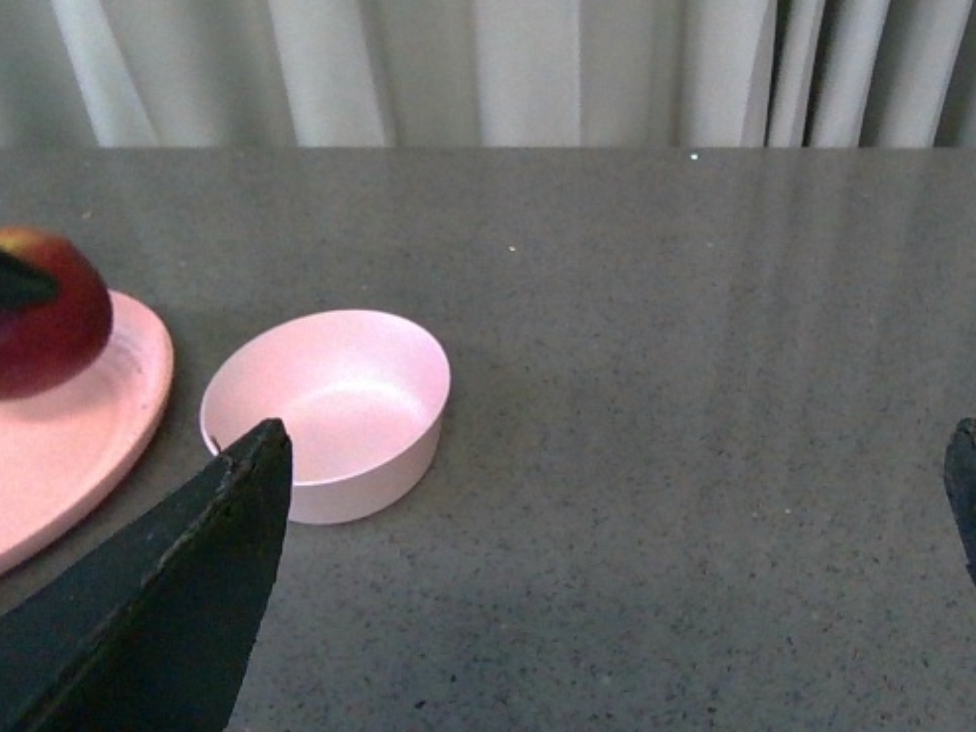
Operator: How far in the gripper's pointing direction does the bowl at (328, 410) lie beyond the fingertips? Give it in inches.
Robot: 10.1
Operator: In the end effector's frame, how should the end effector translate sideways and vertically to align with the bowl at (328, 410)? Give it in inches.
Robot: left 5.1 and down 8.4
